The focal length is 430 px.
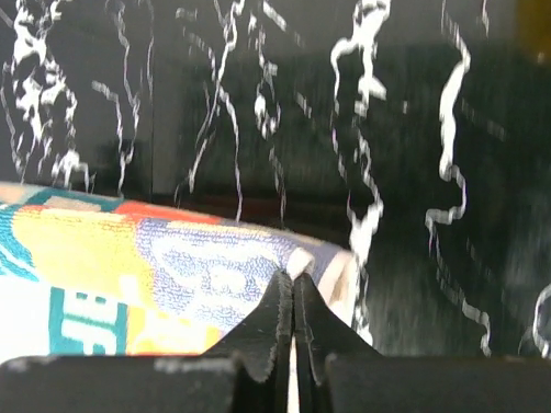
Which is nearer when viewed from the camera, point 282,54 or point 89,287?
point 89,287

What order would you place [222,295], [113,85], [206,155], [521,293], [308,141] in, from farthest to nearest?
[113,85] > [206,155] > [308,141] > [521,293] > [222,295]

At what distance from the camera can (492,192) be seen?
0.183 meters

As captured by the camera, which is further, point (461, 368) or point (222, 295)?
point (222, 295)

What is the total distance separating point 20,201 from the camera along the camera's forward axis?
204 millimetres

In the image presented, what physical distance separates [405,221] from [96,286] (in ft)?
0.457

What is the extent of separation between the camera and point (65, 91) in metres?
0.277

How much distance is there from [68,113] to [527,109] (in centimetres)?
25.6

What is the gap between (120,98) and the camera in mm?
260

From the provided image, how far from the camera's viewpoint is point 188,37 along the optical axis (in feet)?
0.787

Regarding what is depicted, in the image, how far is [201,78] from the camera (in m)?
0.238

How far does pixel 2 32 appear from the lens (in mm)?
295

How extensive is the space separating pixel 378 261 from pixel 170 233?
0.328 feet

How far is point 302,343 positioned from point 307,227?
0.441 ft

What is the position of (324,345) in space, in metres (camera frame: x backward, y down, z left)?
(-0.083, 0.027, -0.010)

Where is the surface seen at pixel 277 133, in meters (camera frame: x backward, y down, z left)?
(-0.222, -0.037, -0.001)

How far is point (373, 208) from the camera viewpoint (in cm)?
20.4

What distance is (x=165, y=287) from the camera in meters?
0.167

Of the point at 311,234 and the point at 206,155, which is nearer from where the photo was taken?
the point at 311,234

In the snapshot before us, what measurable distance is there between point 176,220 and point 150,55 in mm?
129

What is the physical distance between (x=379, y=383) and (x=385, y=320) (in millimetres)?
183

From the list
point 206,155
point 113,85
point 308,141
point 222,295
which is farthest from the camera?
point 113,85

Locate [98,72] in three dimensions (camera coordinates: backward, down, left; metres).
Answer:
(-0.266, -0.080, 0.106)
